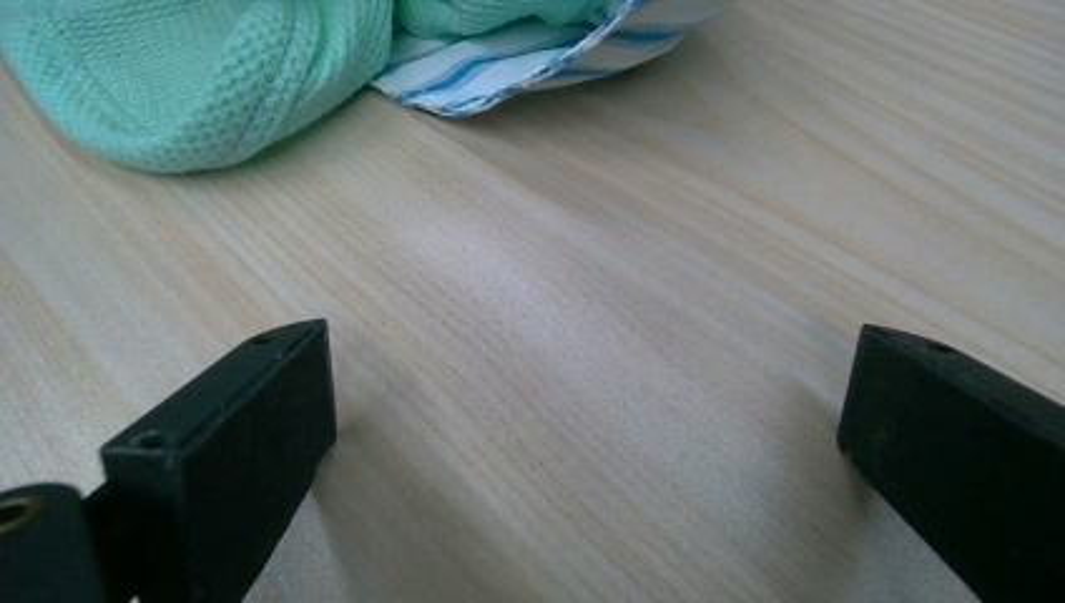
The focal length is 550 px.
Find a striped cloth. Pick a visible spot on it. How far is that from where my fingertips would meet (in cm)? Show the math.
Where the fingertips would meet: pixel (574, 333), depth ≈ 11.2 cm
Striped cloth: pixel (448, 79), depth ≈ 13.3 cm
Ahead = object depth − fingertip depth = 13.3 − 11.2 = 2.1 cm
Right of the fingertips ≈ -2.9 cm
Down from the fingertips ≈ -6.1 cm
Distance = √(ahead² + right² + down²) = √(2.1² + (-2.9)² + (-6.1)²) = 7.1 cm
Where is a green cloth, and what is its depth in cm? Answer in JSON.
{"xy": [174, 81], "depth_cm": 13.5}
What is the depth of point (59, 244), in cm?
11.8
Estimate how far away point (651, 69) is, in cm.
14.2
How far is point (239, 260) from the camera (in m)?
0.116
